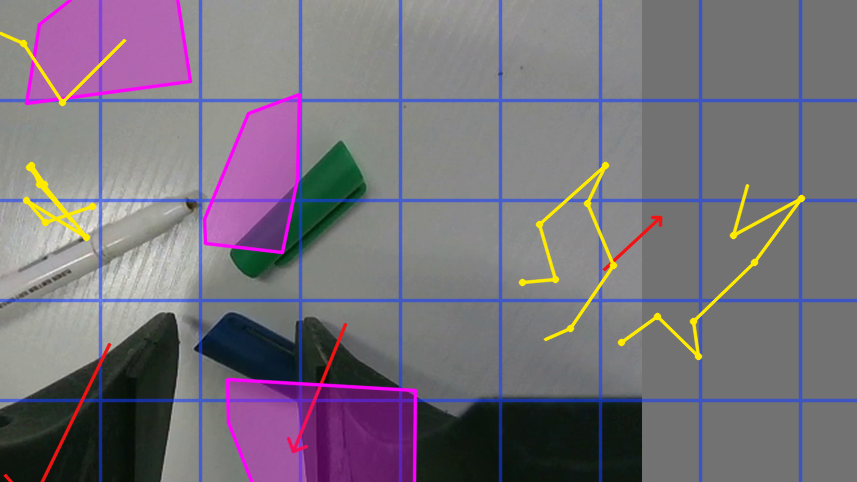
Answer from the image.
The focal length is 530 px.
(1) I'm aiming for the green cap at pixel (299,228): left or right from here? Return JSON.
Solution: {"answer": "right"}
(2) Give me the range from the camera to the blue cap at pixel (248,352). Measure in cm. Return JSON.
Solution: {"answer_cm": 15.1}
